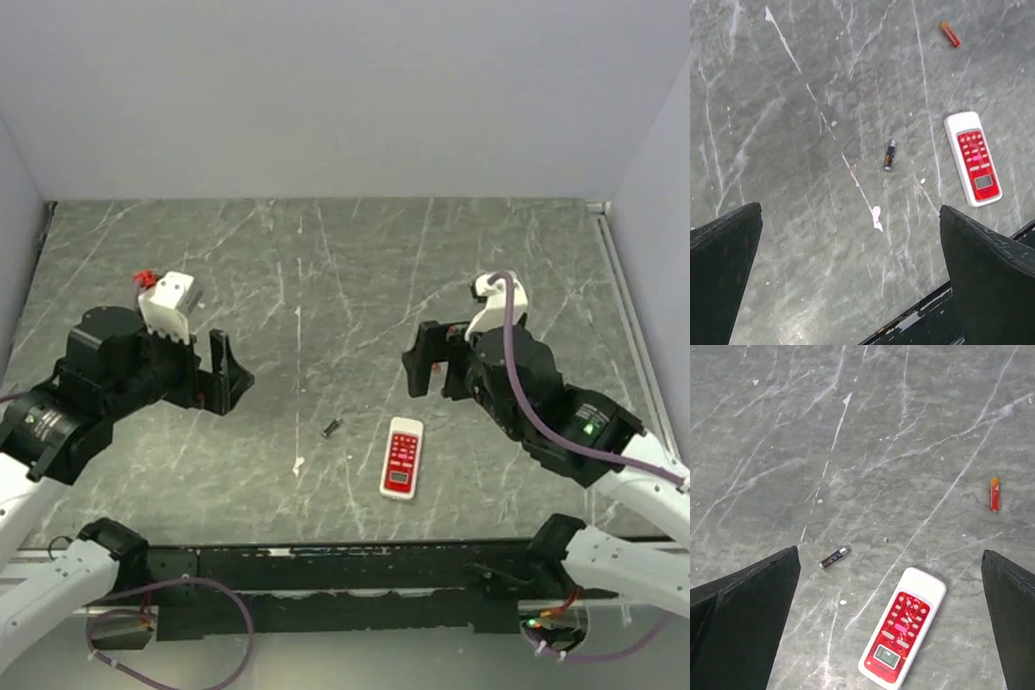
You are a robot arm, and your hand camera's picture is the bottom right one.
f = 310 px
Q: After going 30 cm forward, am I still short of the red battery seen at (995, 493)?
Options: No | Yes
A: No
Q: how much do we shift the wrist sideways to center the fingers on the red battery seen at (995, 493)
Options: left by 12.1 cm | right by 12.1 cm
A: right by 12.1 cm
